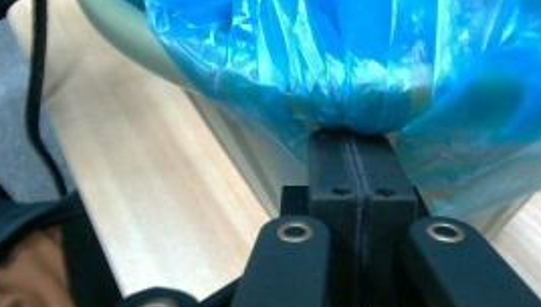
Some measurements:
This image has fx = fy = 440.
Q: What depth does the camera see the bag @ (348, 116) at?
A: Approximately 0.095 m.
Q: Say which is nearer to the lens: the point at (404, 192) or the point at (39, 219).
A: That's the point at (404, 192).
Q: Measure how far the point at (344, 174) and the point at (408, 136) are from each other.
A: Straight line: 0.022 m.
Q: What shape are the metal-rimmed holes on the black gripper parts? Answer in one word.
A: Round
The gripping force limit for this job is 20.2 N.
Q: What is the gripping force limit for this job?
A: The gripping force limit is 20.2 N.
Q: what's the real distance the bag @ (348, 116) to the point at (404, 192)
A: Around 0.024 m, point to point.
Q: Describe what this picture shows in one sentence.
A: A black gripper with its jaws together is up against crinkled, see-through blue plastic, with a pale wood-look surface below.
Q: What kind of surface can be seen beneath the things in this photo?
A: It is a pale surface with a wood-grain look.
